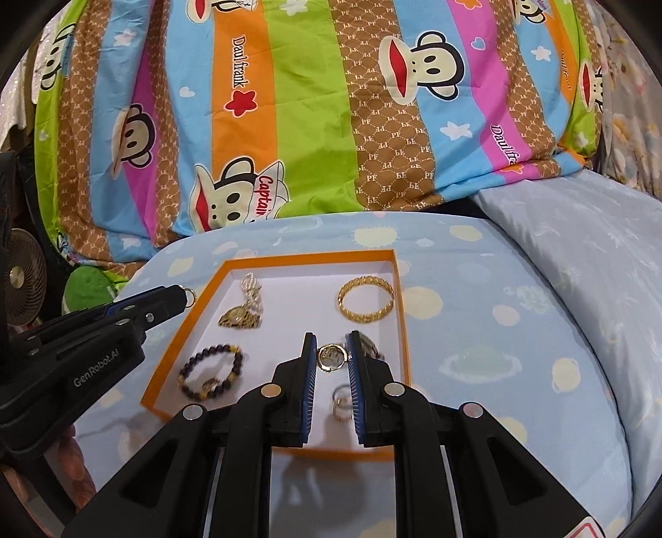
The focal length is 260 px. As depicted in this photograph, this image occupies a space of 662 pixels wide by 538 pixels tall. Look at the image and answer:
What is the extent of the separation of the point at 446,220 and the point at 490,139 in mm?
245

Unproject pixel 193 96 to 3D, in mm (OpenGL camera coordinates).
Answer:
(-292, 383, -375)

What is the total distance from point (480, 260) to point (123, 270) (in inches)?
28.27

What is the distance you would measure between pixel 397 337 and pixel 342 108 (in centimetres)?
41.6

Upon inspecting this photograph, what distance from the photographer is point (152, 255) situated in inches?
20.38

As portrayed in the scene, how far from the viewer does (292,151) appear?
0.424 m

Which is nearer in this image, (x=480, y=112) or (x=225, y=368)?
(x=225, y=368)

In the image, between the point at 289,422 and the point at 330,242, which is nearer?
the point at 289,422

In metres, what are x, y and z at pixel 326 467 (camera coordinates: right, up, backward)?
(-0.004, -0.122, -0.133)

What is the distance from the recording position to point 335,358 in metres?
0.130

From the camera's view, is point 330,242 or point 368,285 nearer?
point 368,285

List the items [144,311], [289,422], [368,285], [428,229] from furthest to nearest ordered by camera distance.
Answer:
[428,229]
[368,285]
[144,311]
[289,422]

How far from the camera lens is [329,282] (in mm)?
283

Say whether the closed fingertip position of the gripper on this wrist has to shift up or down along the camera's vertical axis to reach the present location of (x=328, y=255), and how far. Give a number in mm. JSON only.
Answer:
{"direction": "up", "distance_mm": 62}

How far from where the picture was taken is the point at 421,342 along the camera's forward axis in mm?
204

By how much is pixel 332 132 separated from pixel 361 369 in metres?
0.443

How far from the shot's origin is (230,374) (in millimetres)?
196

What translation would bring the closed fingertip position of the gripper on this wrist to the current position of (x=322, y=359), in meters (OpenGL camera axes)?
(-0.007, -0.005, 0.001)

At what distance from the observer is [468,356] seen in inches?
7.20

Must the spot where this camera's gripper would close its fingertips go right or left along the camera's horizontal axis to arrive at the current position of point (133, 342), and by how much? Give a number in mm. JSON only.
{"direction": "left", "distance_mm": 80}

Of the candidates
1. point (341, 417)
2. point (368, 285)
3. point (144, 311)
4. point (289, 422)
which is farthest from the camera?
point (368, 285)

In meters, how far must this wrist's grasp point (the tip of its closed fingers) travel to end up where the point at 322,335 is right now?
0.099

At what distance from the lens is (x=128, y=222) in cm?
46.8

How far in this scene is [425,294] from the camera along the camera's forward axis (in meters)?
0.250

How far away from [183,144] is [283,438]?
0.572m

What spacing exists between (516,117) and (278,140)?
533 mm

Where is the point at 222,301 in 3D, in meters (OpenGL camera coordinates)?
(-0.130, -0.027, -0.282)
